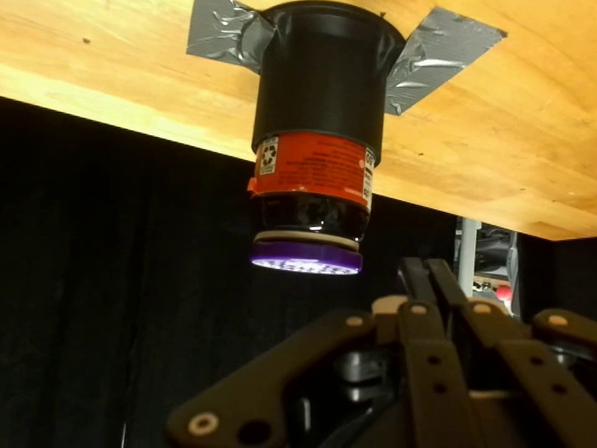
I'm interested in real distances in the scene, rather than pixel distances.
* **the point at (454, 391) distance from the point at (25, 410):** 73 cm
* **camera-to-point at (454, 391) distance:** 9 cm
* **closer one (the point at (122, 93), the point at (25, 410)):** the point at (122, 93)
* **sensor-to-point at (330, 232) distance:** 24 cm
